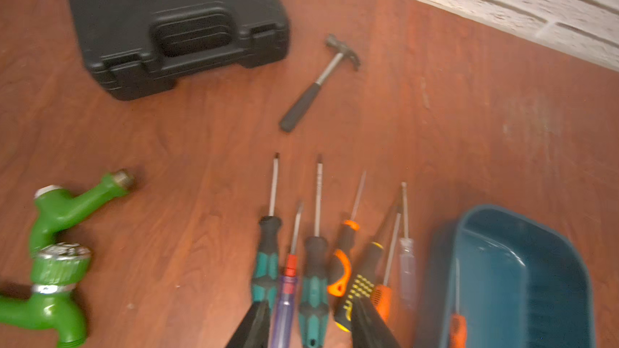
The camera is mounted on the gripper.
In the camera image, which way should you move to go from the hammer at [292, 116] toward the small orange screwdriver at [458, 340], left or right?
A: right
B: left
A: right
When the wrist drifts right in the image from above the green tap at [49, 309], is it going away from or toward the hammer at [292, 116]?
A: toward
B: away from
A: toward
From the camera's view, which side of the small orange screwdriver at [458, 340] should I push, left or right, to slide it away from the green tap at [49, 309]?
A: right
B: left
B: left
